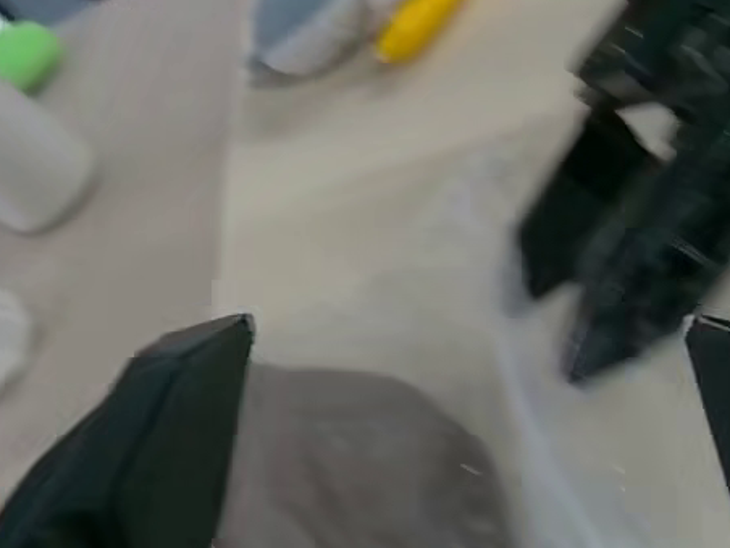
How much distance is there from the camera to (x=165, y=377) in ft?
0.24

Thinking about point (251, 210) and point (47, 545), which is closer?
point (47, 545)

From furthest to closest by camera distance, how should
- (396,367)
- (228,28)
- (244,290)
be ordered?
(228,28), (244,290), (396,367)

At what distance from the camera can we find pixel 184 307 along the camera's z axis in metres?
0.34

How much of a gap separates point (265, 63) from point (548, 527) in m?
0.34

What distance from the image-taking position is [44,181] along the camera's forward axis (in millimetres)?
432

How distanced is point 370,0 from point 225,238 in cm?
16.1

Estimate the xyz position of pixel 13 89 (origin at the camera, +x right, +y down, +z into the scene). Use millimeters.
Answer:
(-223, -117, 425)

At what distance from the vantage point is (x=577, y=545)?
0.18 m

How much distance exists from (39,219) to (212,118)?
0.13 metres

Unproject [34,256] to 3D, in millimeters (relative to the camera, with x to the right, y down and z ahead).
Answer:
(-220, -11, 440)

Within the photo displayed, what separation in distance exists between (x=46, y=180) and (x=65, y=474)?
41.5 centimetres

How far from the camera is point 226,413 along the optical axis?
8.9 centimetres

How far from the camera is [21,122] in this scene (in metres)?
0.42

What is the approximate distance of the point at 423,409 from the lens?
0.740 ft

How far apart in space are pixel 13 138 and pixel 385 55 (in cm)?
23.9

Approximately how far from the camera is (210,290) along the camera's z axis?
0.34 meters

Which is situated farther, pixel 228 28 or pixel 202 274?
pixel 228 28

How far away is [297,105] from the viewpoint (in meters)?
0.40

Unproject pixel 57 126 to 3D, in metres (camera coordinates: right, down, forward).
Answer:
(-0.205, -0.098, 0.444)

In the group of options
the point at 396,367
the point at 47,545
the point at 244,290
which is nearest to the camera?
the point at 47,545

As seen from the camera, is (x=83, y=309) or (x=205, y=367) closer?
(x=205, y=367)
